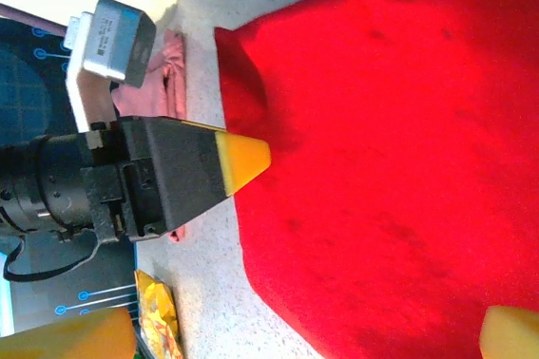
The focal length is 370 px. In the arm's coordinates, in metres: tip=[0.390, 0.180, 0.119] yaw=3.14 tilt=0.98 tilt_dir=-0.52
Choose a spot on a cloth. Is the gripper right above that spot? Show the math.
Cloth: pixel (423, 99)
Where the gripper would land: (474, 272)
Gap right in the picture ≈ -0.021 m
Gap up in the picture ≈ 0.069 m
Picture right, in the arm's axes = (cos(yaw), sin(yaw)) = (cos(3.14), sin(3.14)) = (-1.000, 0.002)
Picture up, in the arm's axes = (-sin(yaw), cos(yaw)) = (-0.002, -1.000)
Move = gap right × picture right + gap up × picture up = -0.021 × (-1.000, 0.002) + 0.069 × (-0.002, -1.000) = (0.021, -0.069) m
New position = tip + move = (0.390, 0.180) + (0.021, -0.069) = (0.411, 0.111) m
Distance to move = √(0.021² + (-0.069)²) = 0.072 m
Lined up (within 0.02 m)? 0.072 ≥ 0.02, so no
